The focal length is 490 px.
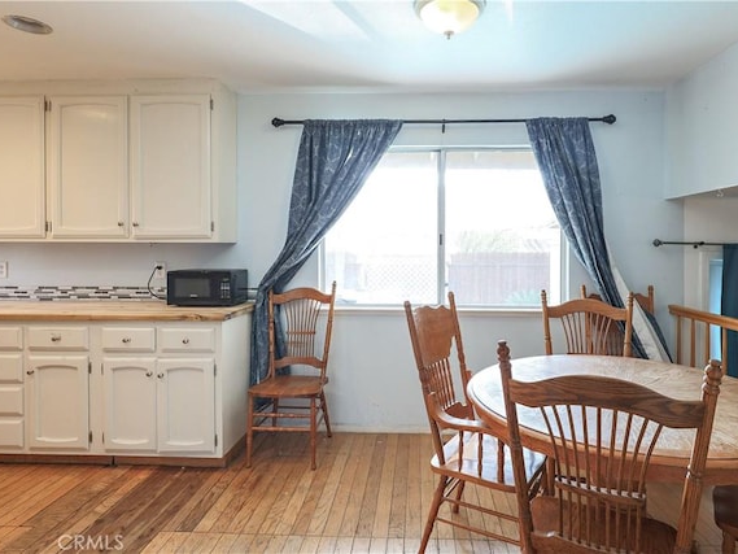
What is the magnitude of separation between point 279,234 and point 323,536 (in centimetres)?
194

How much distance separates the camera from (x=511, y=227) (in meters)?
3.36

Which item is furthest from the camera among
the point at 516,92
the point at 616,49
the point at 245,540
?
the point at 516,92

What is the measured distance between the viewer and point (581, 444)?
4.42ft

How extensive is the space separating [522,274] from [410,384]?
107cm

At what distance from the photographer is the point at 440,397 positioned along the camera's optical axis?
2055 millimetres

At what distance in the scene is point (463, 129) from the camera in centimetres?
332

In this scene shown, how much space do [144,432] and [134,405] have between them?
17 cm

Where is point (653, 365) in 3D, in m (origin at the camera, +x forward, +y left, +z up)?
(2.19, -1.25, -0.39)

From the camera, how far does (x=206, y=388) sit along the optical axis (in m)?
2.76

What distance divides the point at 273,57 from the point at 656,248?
2722 millimetres

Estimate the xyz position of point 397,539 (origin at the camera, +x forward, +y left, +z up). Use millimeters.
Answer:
(2111, -122, -1130)

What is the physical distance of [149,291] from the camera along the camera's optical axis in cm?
334

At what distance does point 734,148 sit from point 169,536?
3321mm

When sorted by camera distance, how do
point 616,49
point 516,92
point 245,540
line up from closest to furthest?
point 245,540 < point 616,49 < point 516,92

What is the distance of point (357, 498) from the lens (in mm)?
2454

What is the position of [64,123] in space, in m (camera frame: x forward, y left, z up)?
(3.05, 1.93, 0.97)

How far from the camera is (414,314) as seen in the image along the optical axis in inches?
80.2

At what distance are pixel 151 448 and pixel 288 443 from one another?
0.84 metres

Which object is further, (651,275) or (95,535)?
(651,275)

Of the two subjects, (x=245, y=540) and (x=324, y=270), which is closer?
(x=245, y=540)

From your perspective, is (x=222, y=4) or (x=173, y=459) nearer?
(x=222, y=4)

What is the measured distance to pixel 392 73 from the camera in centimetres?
297
